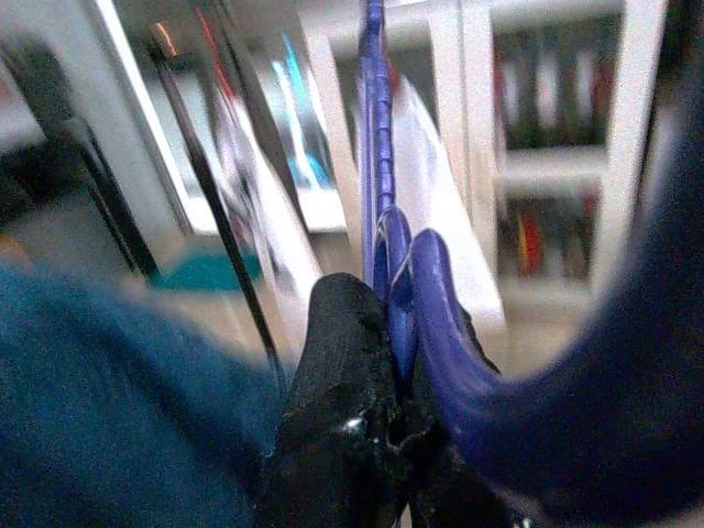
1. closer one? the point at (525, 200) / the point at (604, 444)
Pretty sure it's the point at (604, 444).
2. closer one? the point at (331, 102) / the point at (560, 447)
Pretty sure it's the point at (560, 447).
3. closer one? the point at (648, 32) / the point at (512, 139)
Pretty sure it's the point at (648, 32).
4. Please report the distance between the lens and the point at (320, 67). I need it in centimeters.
It's 101.1 centimetres away.
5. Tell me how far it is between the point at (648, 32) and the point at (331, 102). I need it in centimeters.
The distance is about 64.0 centimetres.
